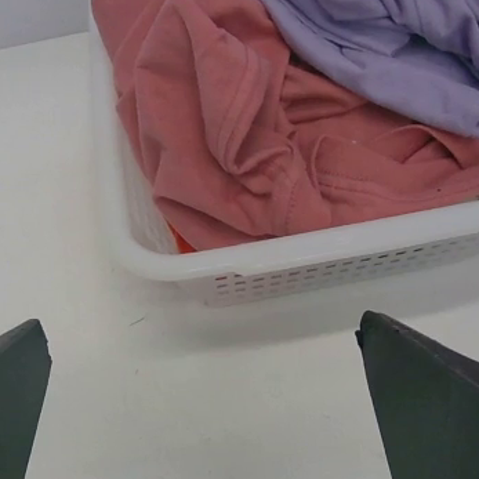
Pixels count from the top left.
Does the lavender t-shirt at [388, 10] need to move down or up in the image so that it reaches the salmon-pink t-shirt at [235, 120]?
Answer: Down.
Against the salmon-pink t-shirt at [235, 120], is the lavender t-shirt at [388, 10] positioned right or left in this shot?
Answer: Right.
